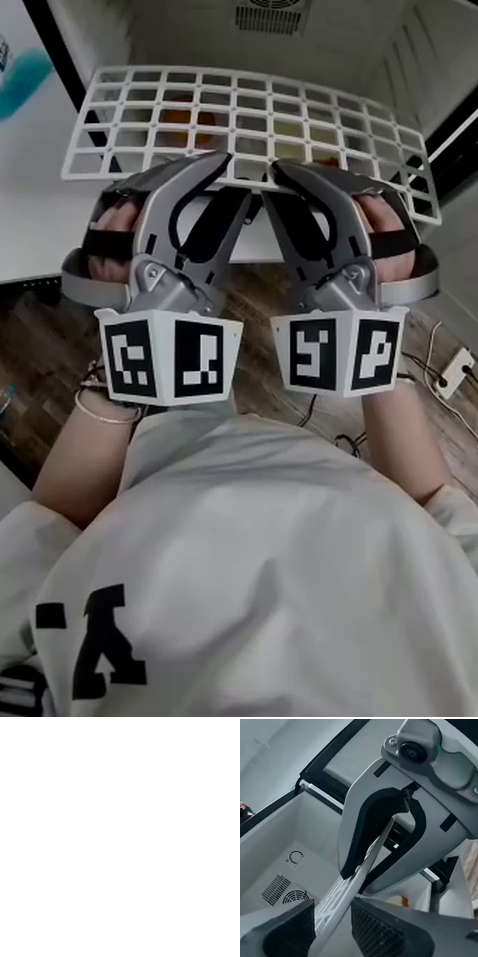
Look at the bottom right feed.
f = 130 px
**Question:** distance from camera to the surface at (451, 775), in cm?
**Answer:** 9.7

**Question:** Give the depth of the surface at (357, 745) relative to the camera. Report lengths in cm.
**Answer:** 31.6

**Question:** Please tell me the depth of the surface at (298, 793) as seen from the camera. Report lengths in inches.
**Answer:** 11.6

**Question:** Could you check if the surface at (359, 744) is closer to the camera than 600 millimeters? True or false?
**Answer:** True.

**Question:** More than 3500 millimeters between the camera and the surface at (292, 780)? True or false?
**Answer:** False.

